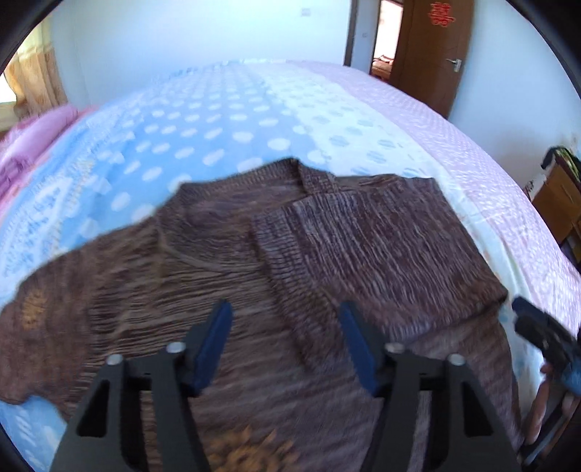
> What depth would a depth sensor at the camera report for the spot at <225, 134>? Use centimeters. Answer in JSON.
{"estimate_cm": 29.5}
> Need the farther of the spot at <309, 325> and the spot at <169, 222> from the camera. Answer in JSON.
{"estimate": "spot at <169, 222>"}
> Is the spot at <313, 76> more than 100cm from where the picture was taken? Answer in JSON.
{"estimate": false}
> Guess how far the spot at <380, 232> is from the lens. Use centimeters. Answer in JSON.
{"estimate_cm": 18.4}
